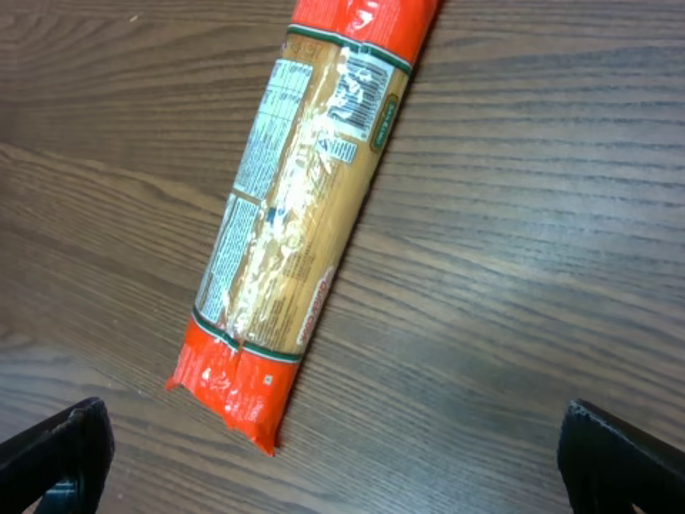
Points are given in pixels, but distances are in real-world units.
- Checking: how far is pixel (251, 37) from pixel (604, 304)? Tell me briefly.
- The distance is about 0.280 meters.
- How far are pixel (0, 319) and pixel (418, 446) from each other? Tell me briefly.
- Best guess: 0.400 meters.
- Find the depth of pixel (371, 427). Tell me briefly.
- 0.277 meters.
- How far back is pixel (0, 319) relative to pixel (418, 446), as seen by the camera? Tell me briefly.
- Around 0.158 meters, I think.
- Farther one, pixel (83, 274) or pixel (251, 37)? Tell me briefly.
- I'd go with pixel (83, 274).
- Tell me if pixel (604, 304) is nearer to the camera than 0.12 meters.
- no
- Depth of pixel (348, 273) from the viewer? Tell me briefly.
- Estimated at 0.287 meters.
